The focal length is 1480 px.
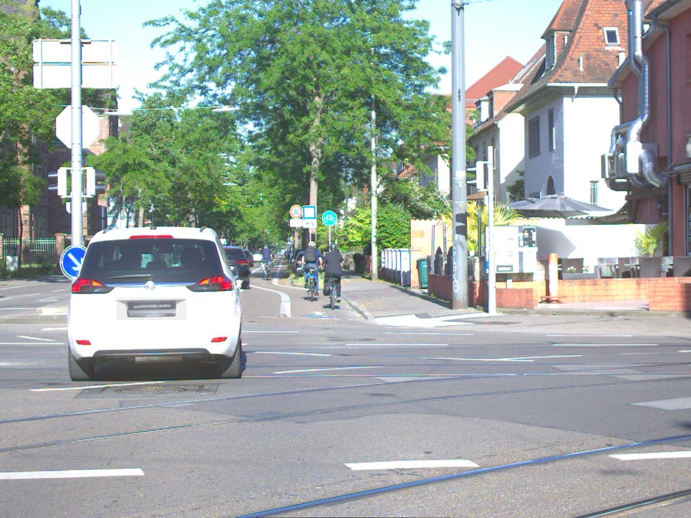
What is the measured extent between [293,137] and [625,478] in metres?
61.8

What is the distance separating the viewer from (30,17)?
213 ft

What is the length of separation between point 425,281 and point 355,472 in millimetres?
40714

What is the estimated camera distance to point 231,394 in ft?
47.9

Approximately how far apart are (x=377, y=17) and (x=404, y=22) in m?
4.49

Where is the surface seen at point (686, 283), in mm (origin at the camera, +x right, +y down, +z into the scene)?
(7652, 546, 33252)

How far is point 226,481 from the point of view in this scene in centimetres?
926

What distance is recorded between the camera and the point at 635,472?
9.82 meters

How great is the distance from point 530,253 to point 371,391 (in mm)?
18155

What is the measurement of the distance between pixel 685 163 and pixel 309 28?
1380 inches

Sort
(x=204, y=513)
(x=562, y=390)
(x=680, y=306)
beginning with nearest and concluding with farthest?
(x=204, y=513) → (x=562, y=390) → (x=680, y=306)

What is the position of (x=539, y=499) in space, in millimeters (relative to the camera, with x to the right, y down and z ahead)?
(1161, 1430, 8860)

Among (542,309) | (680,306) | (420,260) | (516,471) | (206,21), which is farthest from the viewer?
(206,21)

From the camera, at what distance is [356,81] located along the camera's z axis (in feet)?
207

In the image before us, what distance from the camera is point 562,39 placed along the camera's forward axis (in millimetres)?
59319

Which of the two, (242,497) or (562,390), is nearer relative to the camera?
(242,497)

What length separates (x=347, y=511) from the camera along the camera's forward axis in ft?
27.8

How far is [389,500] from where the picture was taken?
874 centimetres

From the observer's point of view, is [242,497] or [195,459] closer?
[242,497]

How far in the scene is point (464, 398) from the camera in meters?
14.1

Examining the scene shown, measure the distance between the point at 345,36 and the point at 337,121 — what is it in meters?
3.54

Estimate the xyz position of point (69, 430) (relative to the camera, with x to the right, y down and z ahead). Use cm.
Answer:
(-219, 135, 1176)

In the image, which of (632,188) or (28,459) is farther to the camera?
(632,188)
